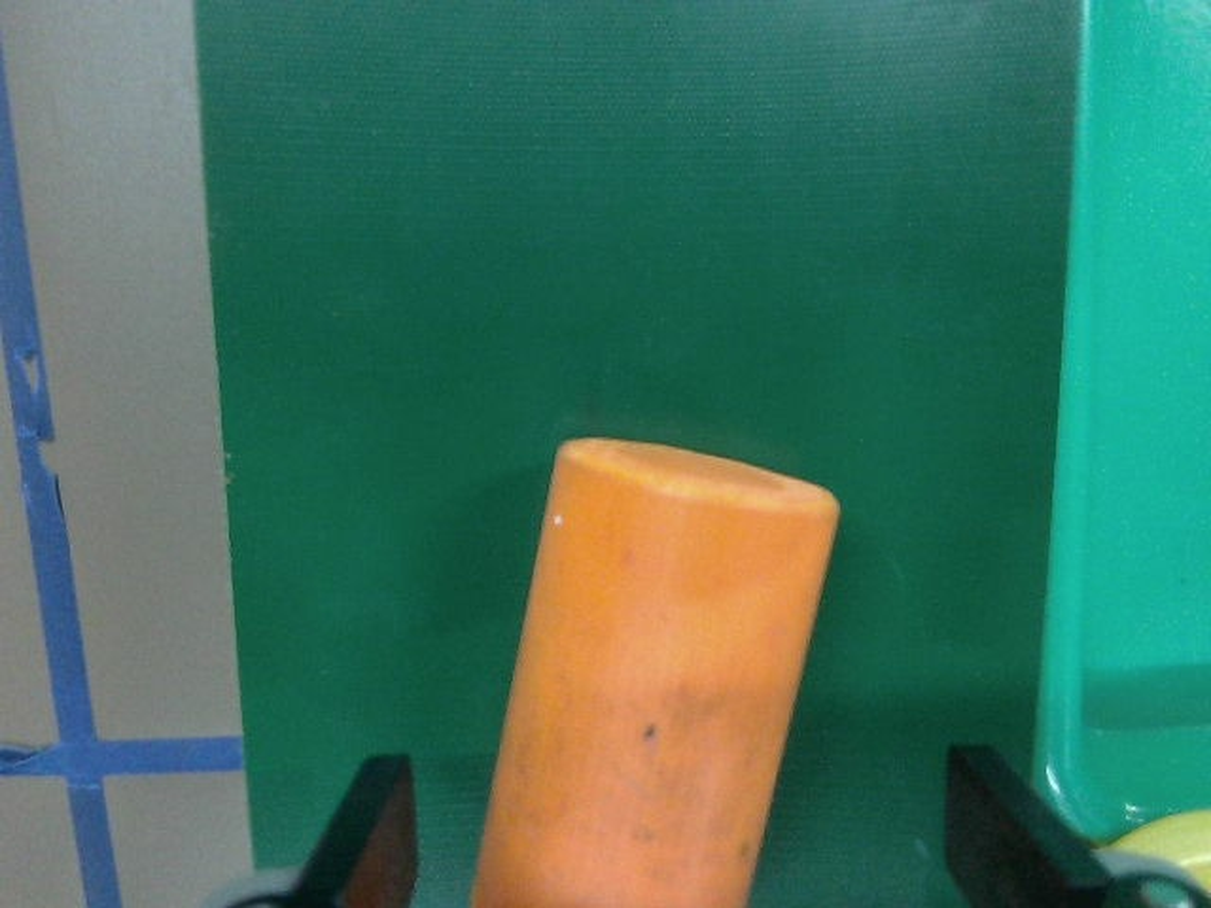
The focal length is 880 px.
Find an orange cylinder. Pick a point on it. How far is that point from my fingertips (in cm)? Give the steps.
Where the fingertips would meet: pixel (674, 770), depth ≈ 16.0 cm
Orange cylinder: pixel (653, 663), depth ≈ 13.4 cm
Ahead = object depth - fingertip depth = 13.4 - 16.0 = -2.6 cm
Right of the fingertips ≈ -0.5 cm
Down from the fingertips ≈ -2.6 cm
Total distance = sqrt(ahead^2 + right^2 + down^2) = sqrt((-2.6)^2 + (-0.5)^2 + (-2.6)^2) = 3.7 cm
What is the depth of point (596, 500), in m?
0.136
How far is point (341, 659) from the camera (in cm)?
16.2
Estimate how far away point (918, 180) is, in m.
0.151
